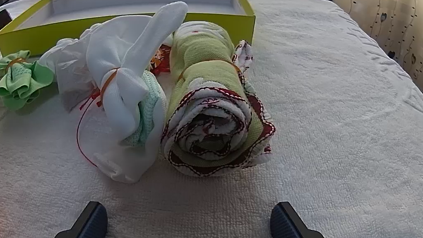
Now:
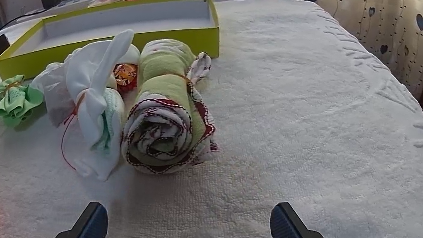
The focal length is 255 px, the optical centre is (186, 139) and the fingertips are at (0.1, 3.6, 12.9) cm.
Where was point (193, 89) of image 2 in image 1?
[244, 79]
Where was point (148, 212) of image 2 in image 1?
[193, 222]
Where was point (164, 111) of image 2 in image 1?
[226, 103]
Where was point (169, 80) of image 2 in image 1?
[222, 67]
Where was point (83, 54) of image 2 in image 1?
[109, 29]
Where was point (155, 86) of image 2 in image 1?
[208, 72]
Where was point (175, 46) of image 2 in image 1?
[215, 30]
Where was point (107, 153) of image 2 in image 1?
[141, 149]
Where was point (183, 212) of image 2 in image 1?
[234, 224]
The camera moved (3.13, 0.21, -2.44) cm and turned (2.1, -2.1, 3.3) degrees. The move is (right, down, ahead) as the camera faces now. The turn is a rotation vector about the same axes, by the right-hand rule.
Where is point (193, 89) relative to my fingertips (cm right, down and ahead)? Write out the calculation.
Same point in image 1: (244, 79)
Lens distortion: small
Without the rotation = (244, 79) rotated by (-2.1, 2.1, -3.3) degrees = (250, 85)
Parallax in x = 250 - 193 = 57 px
Pixels from centre = 250 - 186 = 64 px
Depth = (focal length · move right - pixels from centre · move ahead) / parallax = (255 · 3.13 - 64 · (-2.44)) / 57 = (798.15 - (-156.16)) / 57 = 954.31 / 57 = 16.7 cm
Right of the camera = (x - centre x) · depth / focal length = (193 - 186) · 16.7 / 255 = 0.5 cm
Down from the camera = (y - centre y) · depth / focal length = (89 - 139) · 16.7 / 255 = -3.3 cm
Offset = (right, down, depth) - fingertips = (0.5, -3.3, 16.7) - (0.1, 3.6, 12.9) = (0.4, -6.9, 3.8) cm
Would closing now pinch that exact spot? no
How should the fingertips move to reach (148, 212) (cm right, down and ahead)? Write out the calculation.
Same point in image 1: (193, 222)
Lens distortion: small
Without the rotation = (193, 222) rotated by (-2.1, 2.1, -3.3) degrees = (208, 232)
Parallax in x = 208 - 148 = 60 px
Pixels from centre = 208 - 186 = 22 px
Depth = (focal length · move right - pixels from centre · move ahead) / parallax = (255 · 3.13 - 22 · (-2.44)) / 60 = (798.15 - (-53.68)) / 60 = 851.83 / 60 = 14.2 cm
Right of the camera ≈ -2.2 cm
Down from the camera ≈ 4.2 cm
Offset = (right, down, depth) - fingertips = (-2.2, 4.2, 14.2) - (0.1, 3.6, 12.9) = (-2.3, 0.6, 1.3) cm
Would closing now pinch that exact spot? maybe
